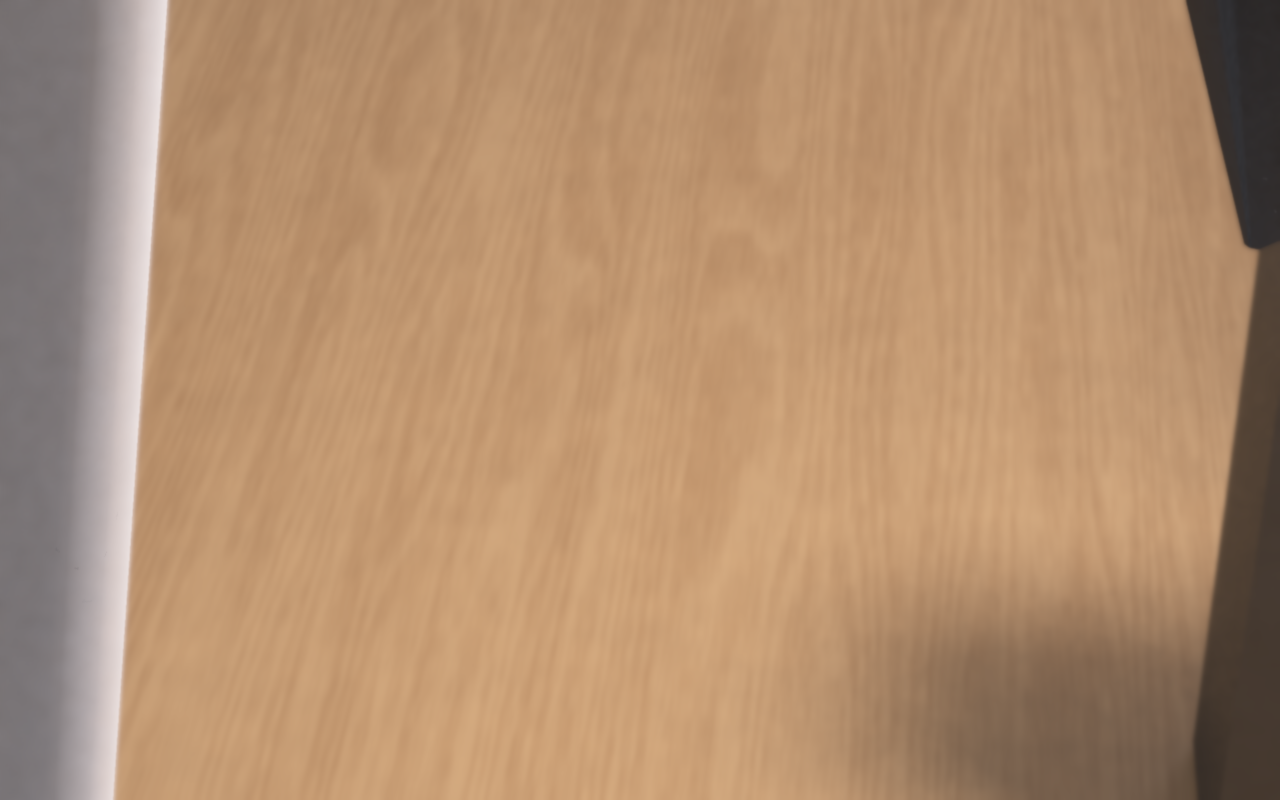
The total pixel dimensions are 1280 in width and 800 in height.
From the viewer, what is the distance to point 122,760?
2.135m

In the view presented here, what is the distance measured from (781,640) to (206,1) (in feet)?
3.878

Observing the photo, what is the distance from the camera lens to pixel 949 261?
2.655m

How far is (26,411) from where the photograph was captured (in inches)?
17.62

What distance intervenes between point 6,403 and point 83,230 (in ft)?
0.103

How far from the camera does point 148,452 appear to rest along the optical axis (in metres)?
2.438

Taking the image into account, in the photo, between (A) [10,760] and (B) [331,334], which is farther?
(B) [331,334]

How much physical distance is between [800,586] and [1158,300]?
0.518m

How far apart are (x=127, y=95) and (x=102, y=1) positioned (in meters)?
0.018

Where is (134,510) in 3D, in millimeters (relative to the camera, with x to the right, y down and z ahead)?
(-413, 90, 2374)

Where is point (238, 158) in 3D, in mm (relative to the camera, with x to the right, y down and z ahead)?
(-389, -234, 2817)

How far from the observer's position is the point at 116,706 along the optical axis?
0.504m

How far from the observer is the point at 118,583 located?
1.595 ft

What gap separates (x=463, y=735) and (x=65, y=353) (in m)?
1.727

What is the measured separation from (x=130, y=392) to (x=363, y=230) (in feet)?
7.408

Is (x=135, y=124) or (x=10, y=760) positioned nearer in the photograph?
(x=135, y=124)

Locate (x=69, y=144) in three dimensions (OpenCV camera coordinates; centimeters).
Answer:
(-8.3, -3.7, 42.4)

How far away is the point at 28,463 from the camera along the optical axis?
453 millimetres

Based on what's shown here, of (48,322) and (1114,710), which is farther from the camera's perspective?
(1114,710)

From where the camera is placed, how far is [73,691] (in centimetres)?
48.6

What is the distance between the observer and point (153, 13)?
1.400ft

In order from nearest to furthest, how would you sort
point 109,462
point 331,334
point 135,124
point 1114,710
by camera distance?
point 135,124 < point 109,462 < point 1114,710 < point 331,334

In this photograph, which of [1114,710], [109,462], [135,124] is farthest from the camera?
[1114,710]
